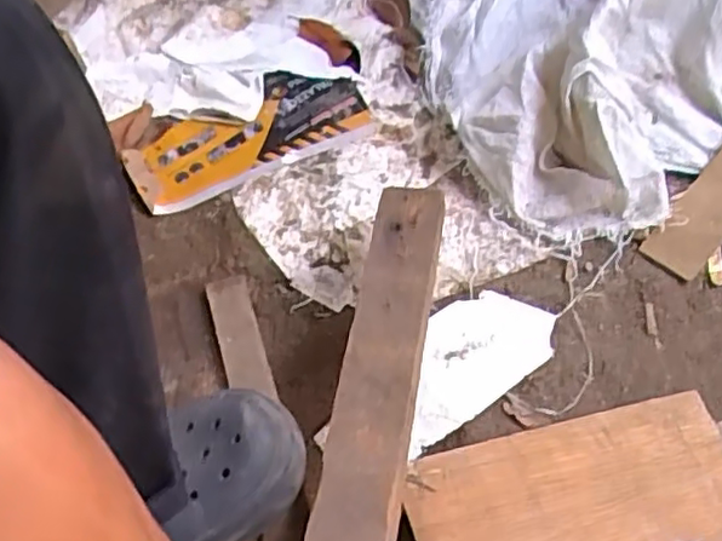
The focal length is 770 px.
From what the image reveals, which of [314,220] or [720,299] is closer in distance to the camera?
[720,299]

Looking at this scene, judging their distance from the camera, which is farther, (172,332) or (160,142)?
(160,142)

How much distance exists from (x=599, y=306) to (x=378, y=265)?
224 mm

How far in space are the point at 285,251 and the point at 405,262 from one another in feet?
0.581

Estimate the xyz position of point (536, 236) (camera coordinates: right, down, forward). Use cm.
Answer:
(17.9, -3.5, 78.7)

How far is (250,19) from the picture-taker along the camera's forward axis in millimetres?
1034

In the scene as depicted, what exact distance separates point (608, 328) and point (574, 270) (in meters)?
0.067

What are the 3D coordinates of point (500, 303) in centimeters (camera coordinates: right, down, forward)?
(13.5, 3.1, 74.4)

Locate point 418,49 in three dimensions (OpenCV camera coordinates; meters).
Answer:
(0.072, -0.278, 0.956)

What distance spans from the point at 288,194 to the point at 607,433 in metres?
0.414

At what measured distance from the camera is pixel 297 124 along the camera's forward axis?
91.0 cm

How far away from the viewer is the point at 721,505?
608mm

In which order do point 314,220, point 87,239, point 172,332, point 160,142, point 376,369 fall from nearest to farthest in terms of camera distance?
point 87,239 < point 376,369 < point 172,332 < point 314,220 < point 160,142

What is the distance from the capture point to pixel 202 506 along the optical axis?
1.839 ft

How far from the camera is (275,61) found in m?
0.968

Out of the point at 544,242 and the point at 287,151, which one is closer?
the point at 544,242

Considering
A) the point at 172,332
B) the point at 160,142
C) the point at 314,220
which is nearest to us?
the point at 172,332

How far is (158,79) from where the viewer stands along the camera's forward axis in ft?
3.004

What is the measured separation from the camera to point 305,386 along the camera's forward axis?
726mm

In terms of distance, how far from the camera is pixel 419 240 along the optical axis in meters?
0.686

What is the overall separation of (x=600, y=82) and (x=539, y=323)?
0.243 m

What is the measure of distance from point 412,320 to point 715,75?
48.4 cm

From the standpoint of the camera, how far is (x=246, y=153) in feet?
2.954
